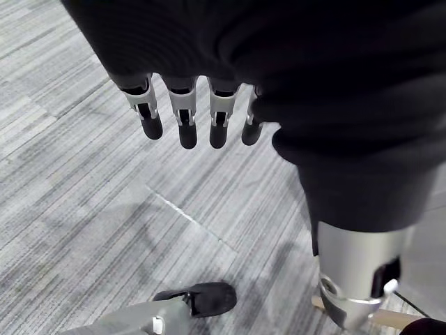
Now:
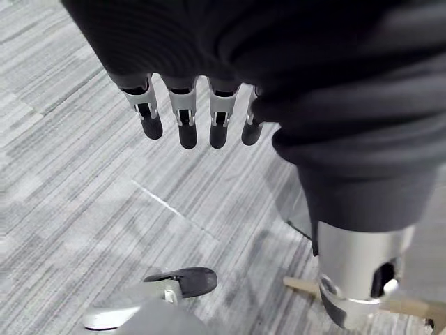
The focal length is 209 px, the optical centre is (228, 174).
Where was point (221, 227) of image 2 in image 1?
[240, 237]
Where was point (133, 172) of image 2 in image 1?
[147, 177]
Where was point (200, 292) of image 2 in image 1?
[217, 312]
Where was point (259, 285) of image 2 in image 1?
[284, 305]
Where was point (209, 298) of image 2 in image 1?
[227, 318]
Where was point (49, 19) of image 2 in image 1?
[67, 25]
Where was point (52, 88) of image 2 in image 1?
[67, 91]
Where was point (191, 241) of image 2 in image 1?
[207, 252]
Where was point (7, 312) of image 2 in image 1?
[7, 326]
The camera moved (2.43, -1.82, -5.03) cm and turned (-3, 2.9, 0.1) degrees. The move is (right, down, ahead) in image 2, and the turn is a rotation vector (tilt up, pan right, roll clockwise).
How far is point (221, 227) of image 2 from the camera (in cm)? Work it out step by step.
Match in image 1: (240, 237)
Lens distortion: small
Without the rotation = (240, 237) rotated by (3, -2.9, -0.1) degrees = (229, 225)
Parallax in x = 229 - 221 = 8 px, too small to triangulate
Estimated depth ~ 61.7 cm
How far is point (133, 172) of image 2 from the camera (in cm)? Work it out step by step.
Match in image 1: (147, 177)
Lens distortion: small
Without the rotation = (147, 177) rotated by (3, -2.9, -0.1) degrees = (135, 166)
Parallax in y = 166 - 172 = -6 px, too small to triangulate
Estimated depth ~ 62.2 cm
